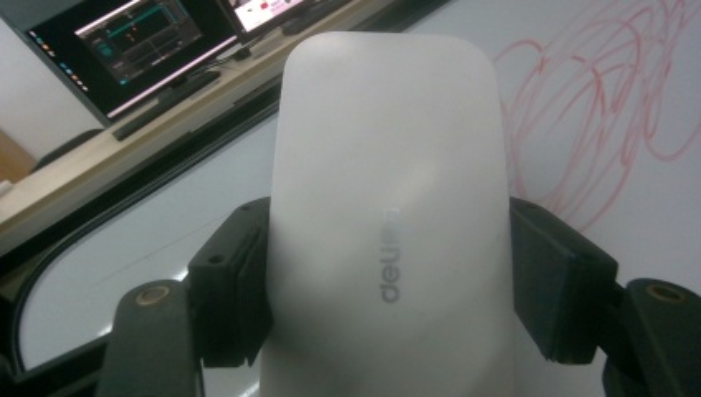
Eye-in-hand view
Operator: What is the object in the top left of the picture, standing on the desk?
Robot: A computer monitor
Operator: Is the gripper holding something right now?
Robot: Yes, it is.
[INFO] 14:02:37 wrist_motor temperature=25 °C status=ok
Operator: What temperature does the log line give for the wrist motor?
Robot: The wrist motor temperature is 25 °C.
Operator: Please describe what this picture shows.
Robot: A black gripper holds a white, rounded object with a deli logo in front of a whiteboard with red scribbles, with a desk and computer screens in the background.
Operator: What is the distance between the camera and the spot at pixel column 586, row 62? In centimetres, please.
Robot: That's 15.0 centimetres.
